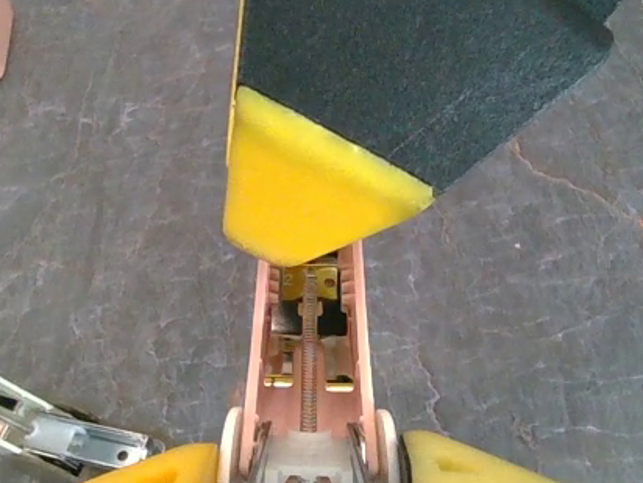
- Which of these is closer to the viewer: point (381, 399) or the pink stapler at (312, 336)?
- the pink stapler at (312, 336)
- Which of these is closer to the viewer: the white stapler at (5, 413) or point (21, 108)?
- the white stapler at (5, 413)
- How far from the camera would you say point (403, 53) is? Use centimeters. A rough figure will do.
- 9 cm
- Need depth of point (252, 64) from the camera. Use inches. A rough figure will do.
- 3 in
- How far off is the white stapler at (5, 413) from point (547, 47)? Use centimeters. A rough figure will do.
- 24 cm
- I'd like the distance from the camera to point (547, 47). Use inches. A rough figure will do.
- 3 in
